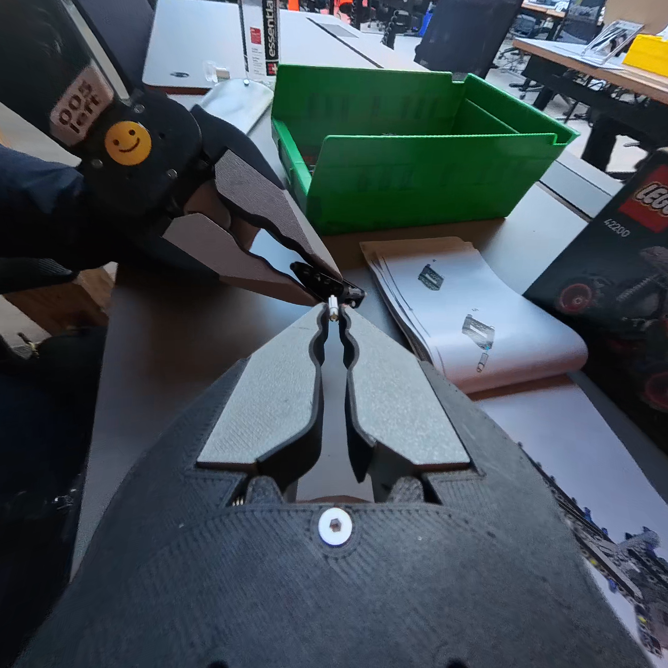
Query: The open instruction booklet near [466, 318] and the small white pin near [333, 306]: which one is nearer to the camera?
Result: small white pin
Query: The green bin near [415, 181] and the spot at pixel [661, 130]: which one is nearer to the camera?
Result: green bin near [415, 181]
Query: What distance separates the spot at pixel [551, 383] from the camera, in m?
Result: 0.226
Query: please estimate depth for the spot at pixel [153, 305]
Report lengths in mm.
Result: 239
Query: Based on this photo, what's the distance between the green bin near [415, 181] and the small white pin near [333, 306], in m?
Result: 0.220
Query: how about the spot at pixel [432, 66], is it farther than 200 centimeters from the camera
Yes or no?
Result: No
